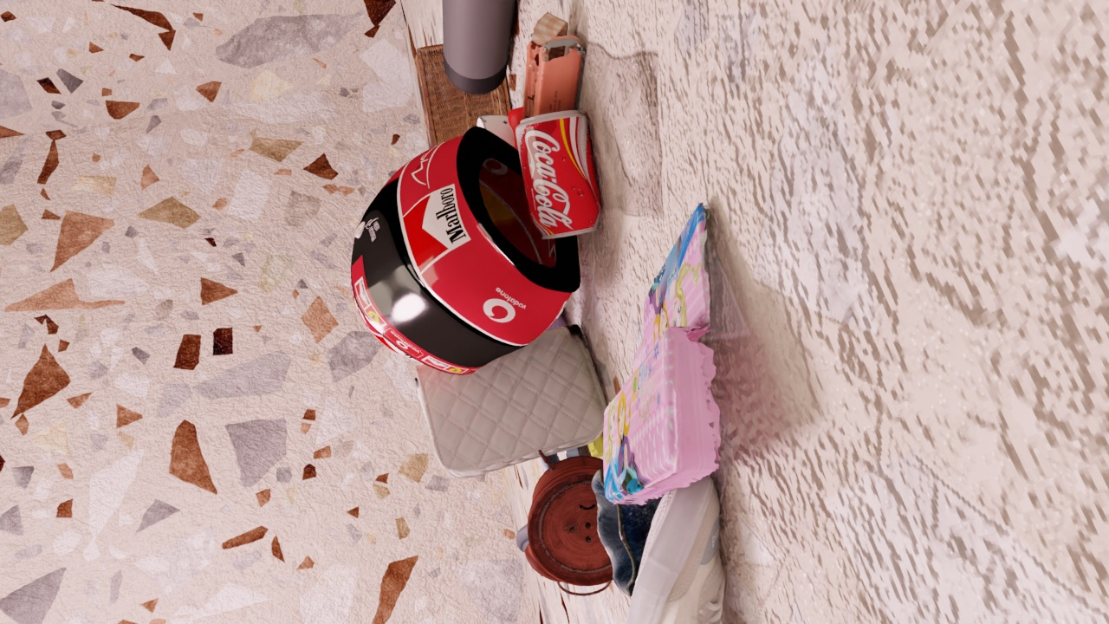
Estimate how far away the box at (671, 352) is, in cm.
53.8
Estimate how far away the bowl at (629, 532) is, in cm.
70.5
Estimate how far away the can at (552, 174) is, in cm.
70.4
